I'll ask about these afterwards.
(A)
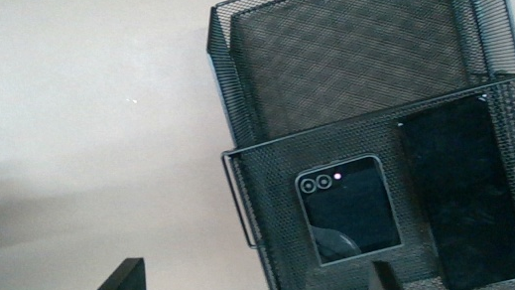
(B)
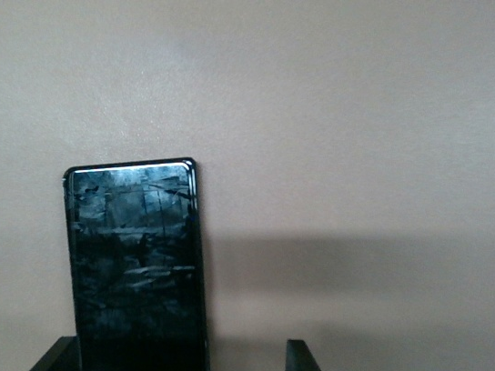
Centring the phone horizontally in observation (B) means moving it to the right.
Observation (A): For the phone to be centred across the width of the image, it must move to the left.
